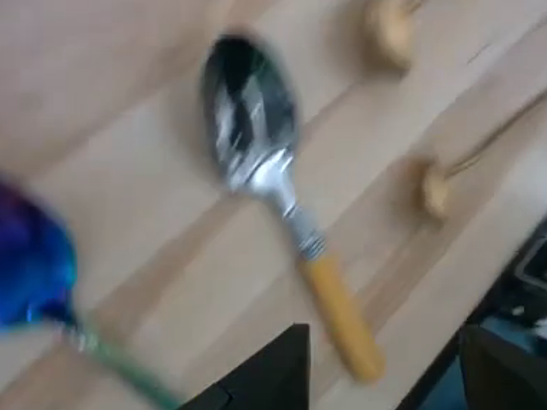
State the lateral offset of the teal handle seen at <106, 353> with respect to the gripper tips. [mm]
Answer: About 98 mm to the left, I think.
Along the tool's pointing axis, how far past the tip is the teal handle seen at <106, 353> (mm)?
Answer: Still 51 mm.
